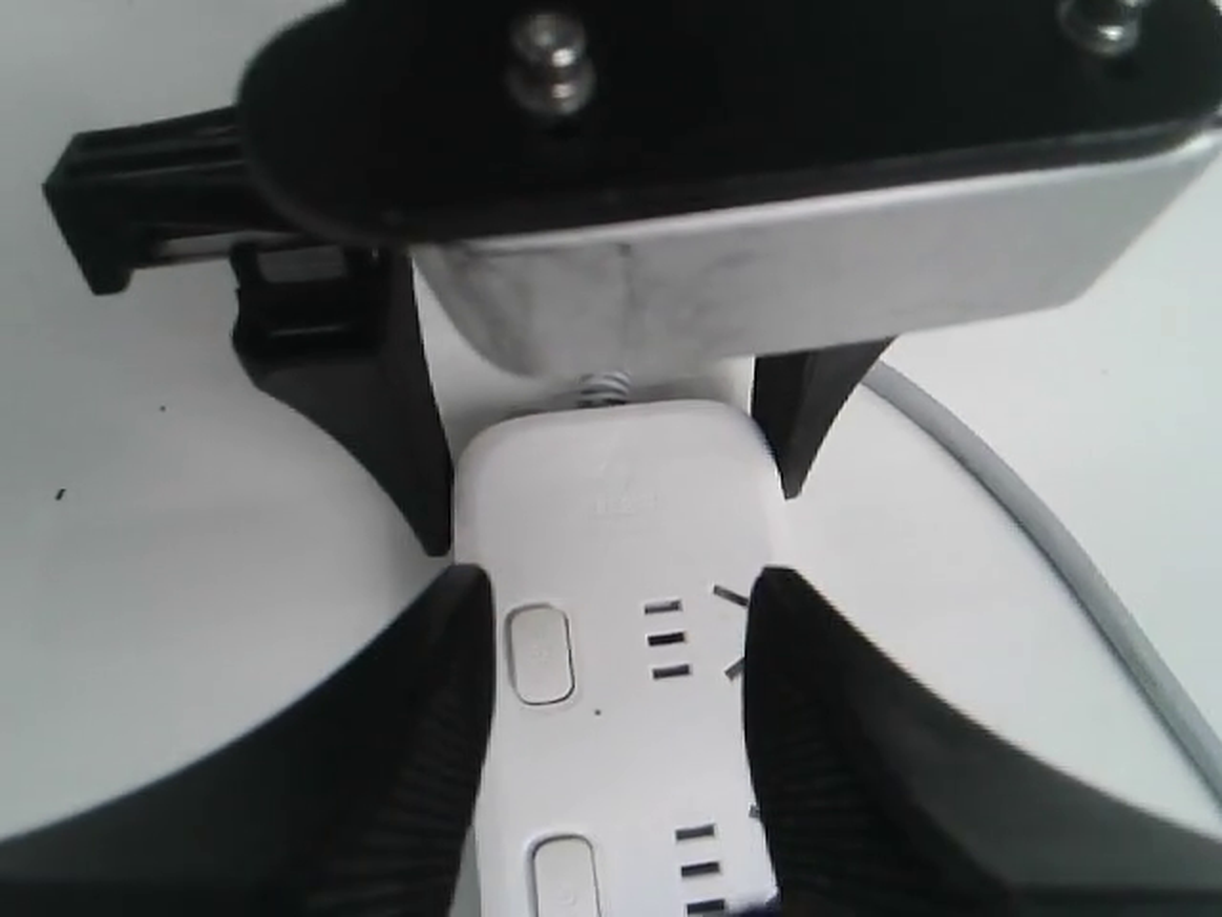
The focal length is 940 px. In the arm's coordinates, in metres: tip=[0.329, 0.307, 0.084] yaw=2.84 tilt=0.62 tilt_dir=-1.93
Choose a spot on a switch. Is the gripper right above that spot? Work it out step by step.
Switch: pixel (541, 654)
Going straight down, the gripper lands at: (593, 679)
Offset right in the picture ≈ -0.010 m
Offset up in the picture ≈ 0.004 m
Picture right, in the arm's axes = (cos(yaw), sin(yaw)) = (cos(2.84), sin(2.84)) = (-0.955, 0.297)
Picture up, in the arm's axes = (-sin(yaw), cos(yaw)) = (-0.297, -0.955)
Move = offset right × picture right + offset up × picture up = -0.010 × (-0.955, 0.297) + 0.004 × (-0.297, -0.955) = (0.008, -0.007) m
Goal = tip + move = (0.329, 0.307) + (0.008, -0.007) = (0.337, 0.300) m
Distance to move = √(0.008² + (-0.007)²) = 0.011 m
Lined up (within 0.02 m)? 0.011 < 0.02, so yes
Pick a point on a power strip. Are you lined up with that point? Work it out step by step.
Power strip: pixel (621, 526)
Going straight down, the gripper lands at: (593, 679)
Offset right in the picture ≈ 0.005 m
Offset up in the picture ≈ 0.031 m
Picture right, in the arm's axes = (cos(yaw), sin(yaw)) = (cos(2.84), sin(2.84)) = (-0.955, 0.297)
Picture up, in the arm's axes = (-sin(yaw), cos(yaw)) = (-0.297, -0.955)
Move = offset right × picture right + offset up × picture up = 0.005 × (-0.955, 0.297) + 0.031 × (-0.297, -0.955) = (-0.014, -0.028) m
Goal = tip + move = (0.329, 0.307) + (-0.014, -0.028) = (0.315, 0.279) m
Distance to move = √((-0.014)² + (-0.028)²) = 0.031 m
Lined up (within 0.02 m)? 0.031 ≥ 0.02, so no
